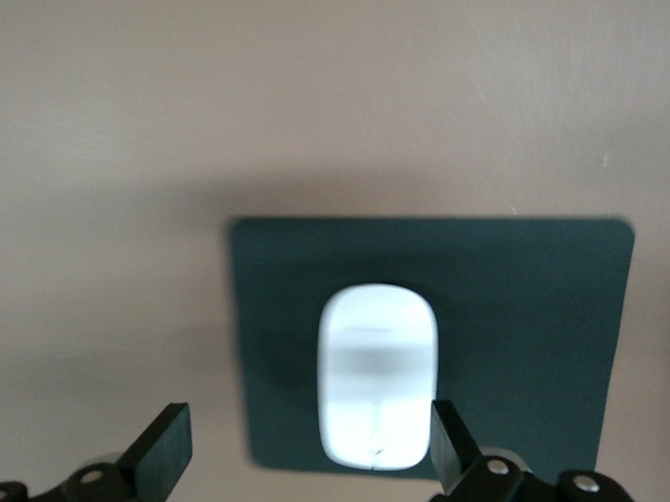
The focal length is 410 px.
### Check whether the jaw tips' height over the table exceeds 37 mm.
Yes.

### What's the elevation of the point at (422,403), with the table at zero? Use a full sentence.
Relative to the table, the height of the point at (422,403) is 20 mm.

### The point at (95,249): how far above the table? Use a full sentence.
The point at (95,249) is 0 mm above the table.

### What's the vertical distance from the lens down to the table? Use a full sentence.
The lens's height over the table is 205 mm.

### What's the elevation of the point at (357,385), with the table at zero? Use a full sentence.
Relative to the table, the height of the point at (357,385) is 21 mm.

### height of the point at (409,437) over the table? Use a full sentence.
Measured up from the table, the point at (409,437) is at 20 mm.

